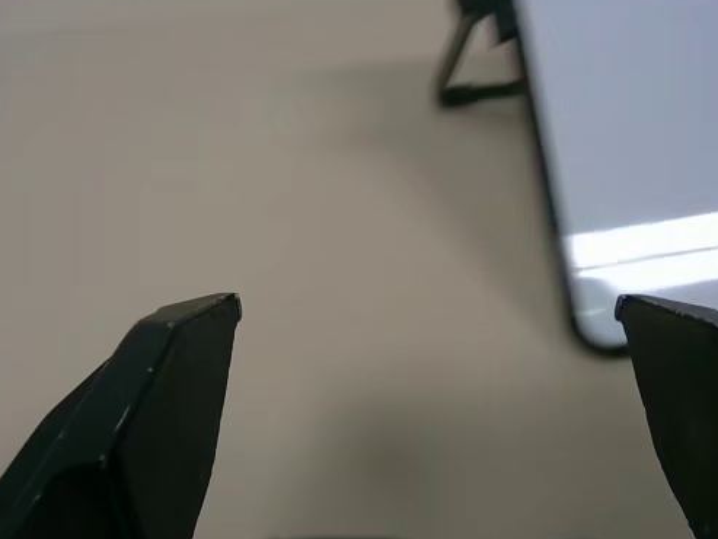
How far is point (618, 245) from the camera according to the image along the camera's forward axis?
0.173 meters

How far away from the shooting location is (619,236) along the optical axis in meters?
0.174

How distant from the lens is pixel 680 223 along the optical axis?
17.4cm

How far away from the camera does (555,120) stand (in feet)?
0.595

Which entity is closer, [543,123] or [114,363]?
[114,363]

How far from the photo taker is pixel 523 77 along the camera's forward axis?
18.6cm

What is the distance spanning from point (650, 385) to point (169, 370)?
0.073 metres

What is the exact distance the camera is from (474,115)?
25.2cm

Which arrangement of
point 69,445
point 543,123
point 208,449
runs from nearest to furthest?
point 69,445 → point 208,449 → point 543,123

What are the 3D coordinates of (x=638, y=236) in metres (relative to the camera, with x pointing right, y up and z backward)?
(0.087, 0.010, -0.174)

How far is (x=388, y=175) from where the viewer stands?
23.0 cm

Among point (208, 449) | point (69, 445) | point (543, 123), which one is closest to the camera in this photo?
point (69, 445)

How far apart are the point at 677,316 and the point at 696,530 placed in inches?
1.17

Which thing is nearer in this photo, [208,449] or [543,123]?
[208,449]

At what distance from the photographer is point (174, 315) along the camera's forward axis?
3.29 inches

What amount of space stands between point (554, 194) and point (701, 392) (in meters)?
0.110

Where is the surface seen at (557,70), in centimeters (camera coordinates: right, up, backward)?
(6.5, 6.5, -18.4)

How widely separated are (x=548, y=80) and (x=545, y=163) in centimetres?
2.8

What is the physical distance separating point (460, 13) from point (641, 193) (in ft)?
0.292

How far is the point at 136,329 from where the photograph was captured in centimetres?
7.6

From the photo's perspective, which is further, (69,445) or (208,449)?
(208,449)

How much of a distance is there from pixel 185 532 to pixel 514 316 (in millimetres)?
127

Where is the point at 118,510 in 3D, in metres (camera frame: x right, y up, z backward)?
(-0.026, -0.026, -0.062)
